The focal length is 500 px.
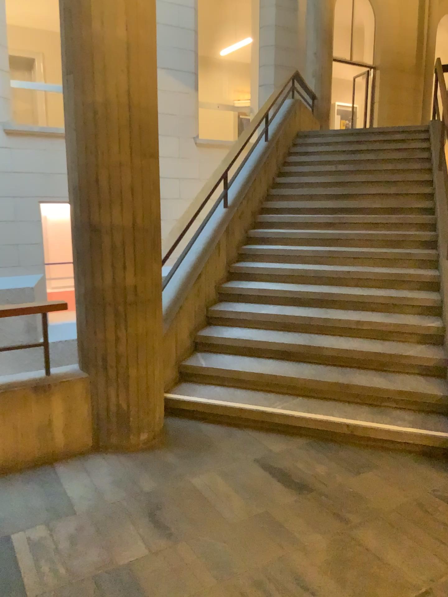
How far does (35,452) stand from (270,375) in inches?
67.4

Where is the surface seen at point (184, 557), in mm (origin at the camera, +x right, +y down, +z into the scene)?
(-168, 1150, 2162)

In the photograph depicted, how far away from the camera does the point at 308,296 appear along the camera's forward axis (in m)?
4.44

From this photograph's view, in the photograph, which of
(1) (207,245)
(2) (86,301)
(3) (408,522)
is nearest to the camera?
(3) (408,522)

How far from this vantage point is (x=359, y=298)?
436 cm

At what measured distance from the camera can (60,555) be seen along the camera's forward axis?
218 cm

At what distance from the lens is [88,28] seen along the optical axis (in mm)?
2680

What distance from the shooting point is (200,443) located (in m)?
3.22

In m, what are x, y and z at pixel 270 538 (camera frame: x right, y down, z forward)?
(0.22, 1.13, 2.28)

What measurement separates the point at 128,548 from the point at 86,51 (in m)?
2.51

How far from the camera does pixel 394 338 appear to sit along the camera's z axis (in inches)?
153

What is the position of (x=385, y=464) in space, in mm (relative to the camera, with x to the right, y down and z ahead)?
(955, 1015, 2943)

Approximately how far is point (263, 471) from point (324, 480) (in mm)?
344

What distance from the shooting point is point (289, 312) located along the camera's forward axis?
430cm

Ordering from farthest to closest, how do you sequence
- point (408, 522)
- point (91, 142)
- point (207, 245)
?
point (207, 245)
point (91, 142)
point (408, 522)

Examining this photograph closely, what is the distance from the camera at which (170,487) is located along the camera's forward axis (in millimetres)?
2705

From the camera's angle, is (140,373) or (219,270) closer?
(140,373)

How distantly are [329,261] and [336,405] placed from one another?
1.74 meters

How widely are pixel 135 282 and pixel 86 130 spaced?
2.94ft

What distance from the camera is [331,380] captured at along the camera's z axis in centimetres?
365

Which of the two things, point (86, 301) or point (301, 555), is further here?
point (86, 301)

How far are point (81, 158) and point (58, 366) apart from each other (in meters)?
1.29

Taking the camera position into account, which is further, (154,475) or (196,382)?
(196,382)
